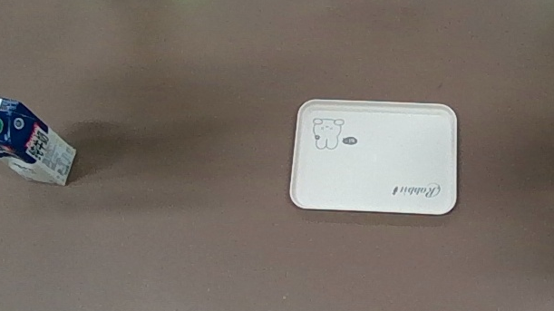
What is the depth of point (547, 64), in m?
1.19
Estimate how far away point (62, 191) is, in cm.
112.0
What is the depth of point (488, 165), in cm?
112.2
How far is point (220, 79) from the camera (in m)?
1.20
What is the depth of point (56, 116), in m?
1.18
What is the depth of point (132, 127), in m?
1.16
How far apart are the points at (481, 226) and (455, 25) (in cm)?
42.2
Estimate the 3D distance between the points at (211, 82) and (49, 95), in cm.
32.4
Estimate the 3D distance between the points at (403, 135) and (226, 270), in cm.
41.1
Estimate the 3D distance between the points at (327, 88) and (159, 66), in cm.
34.9
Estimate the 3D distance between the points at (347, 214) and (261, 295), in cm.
20.8
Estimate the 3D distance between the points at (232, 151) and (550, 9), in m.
0.71
